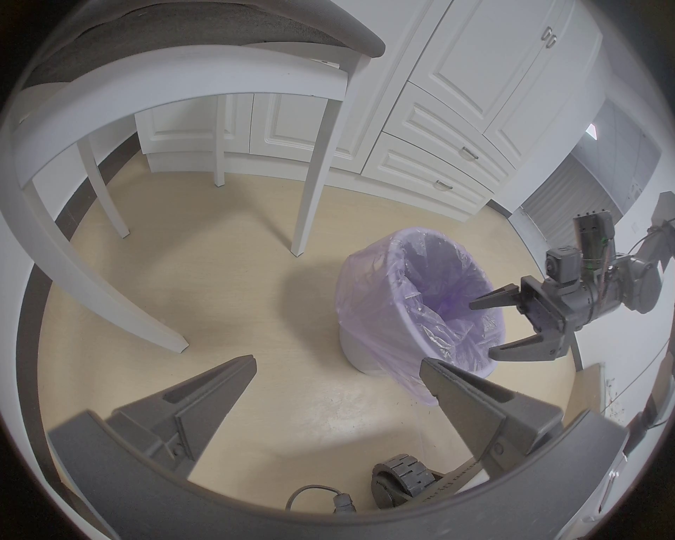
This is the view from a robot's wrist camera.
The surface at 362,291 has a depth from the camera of 8.1 in.
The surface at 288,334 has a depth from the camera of 13.7 in.
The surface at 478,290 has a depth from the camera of 10.7 in.
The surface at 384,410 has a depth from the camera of 12.5 in.
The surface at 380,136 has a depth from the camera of 20.2 in.
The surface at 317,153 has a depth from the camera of 9.8 in.
